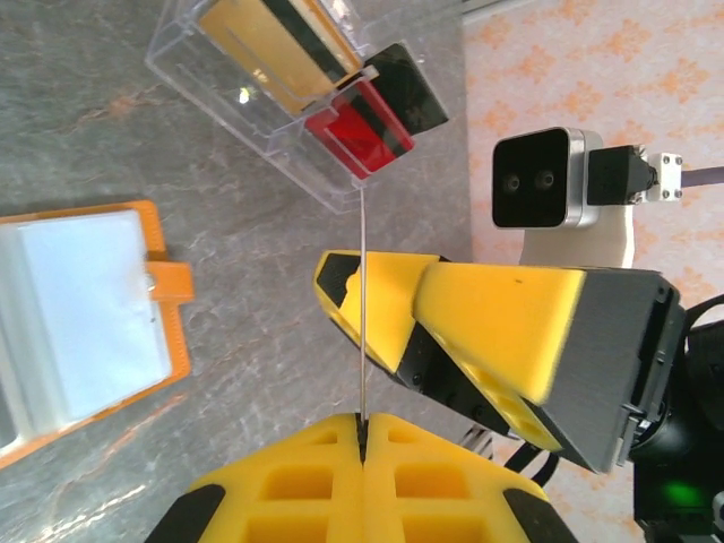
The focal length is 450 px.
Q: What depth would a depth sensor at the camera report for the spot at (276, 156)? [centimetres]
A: About 33.4 centimeters.
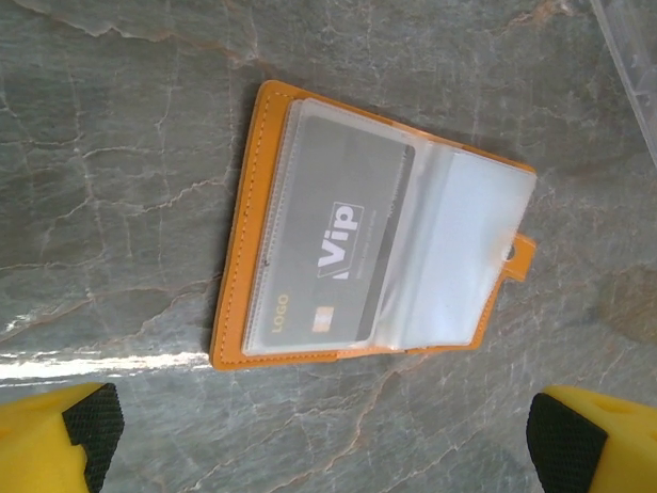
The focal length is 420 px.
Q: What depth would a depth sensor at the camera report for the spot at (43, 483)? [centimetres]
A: About 6.9 centimeters.
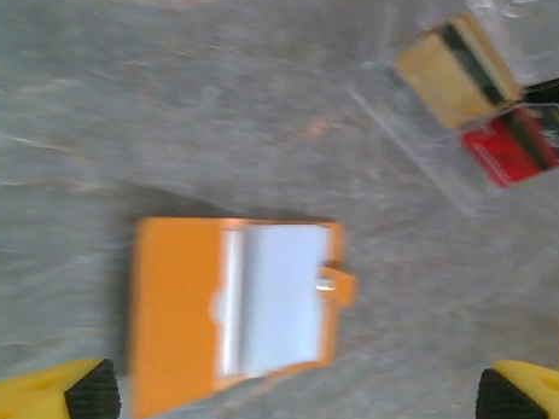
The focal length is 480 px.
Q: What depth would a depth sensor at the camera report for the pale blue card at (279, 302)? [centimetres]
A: About 30.6 centimeters.
